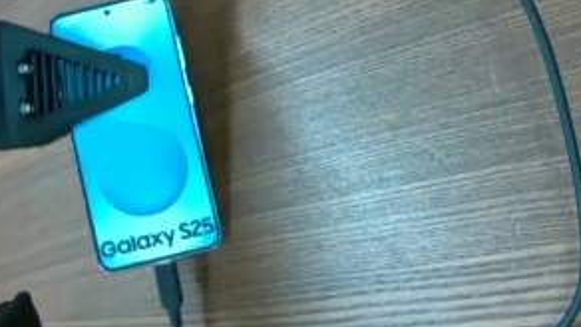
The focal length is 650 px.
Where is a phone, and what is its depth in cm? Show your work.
Pixel: (140, 146)
Edge pixels: (108, 5), (163, 260)
Apparent span = sqrt((163 - 108)**2 + (260 - 5)**2) = 261 px
Actual span ~ 14.3 cm
Depth = focal length * actual span / apparent span = 650 * 14.3 / 261 = 35.6 cm
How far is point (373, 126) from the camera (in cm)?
30.6
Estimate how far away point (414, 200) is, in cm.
28.7
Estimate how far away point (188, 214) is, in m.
0.346
